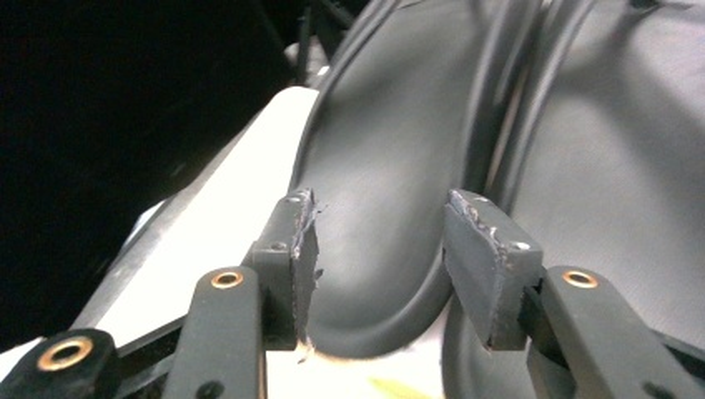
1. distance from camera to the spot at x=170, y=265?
Roughly 43.9 cm.
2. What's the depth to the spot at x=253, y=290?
Roughly 6.9 cm.
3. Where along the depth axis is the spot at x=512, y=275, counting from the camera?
Roughly 7.5 cm.
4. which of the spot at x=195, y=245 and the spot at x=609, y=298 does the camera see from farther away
The spot at x=195, y=245.
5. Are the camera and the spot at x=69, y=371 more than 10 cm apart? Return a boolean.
False
